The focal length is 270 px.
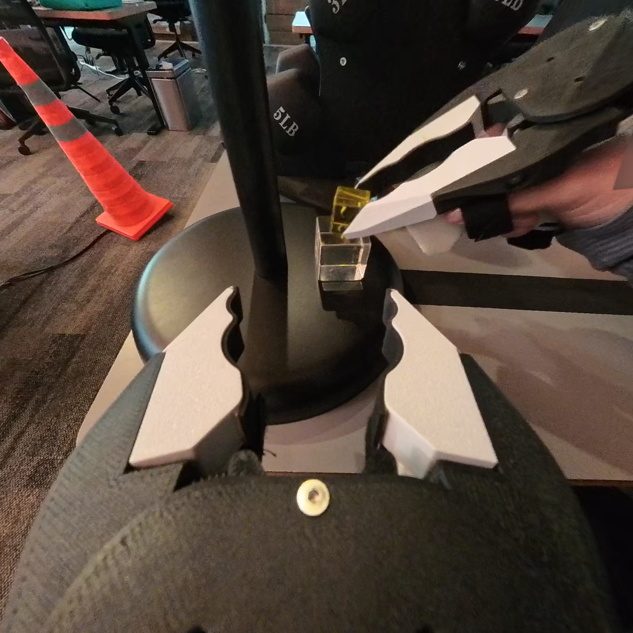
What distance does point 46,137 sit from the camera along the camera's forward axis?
2.11m

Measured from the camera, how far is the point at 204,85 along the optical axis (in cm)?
310.5

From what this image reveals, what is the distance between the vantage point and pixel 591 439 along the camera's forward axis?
0.19 metres

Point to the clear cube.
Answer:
(343, 255)

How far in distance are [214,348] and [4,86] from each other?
2.88 metres

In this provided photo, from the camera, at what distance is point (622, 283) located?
0.28m

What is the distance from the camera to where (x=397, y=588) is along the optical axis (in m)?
0.04

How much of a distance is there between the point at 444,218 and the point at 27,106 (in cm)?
358.4

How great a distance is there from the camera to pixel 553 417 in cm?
19.8

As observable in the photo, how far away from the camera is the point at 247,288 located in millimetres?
221

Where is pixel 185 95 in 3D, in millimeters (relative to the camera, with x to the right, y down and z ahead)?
(-1073, -1812, 2180)

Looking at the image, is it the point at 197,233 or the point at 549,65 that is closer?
the point at 549,65

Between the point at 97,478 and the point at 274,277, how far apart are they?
0.18 m

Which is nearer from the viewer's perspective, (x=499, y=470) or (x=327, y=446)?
(x=499, y=470)

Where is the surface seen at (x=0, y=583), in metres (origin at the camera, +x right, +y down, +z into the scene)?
(-0.735, 0.622, 0.619)

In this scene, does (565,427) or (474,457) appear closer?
(474,457)

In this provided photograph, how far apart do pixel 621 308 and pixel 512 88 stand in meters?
0.26

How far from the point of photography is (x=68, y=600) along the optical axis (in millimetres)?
40
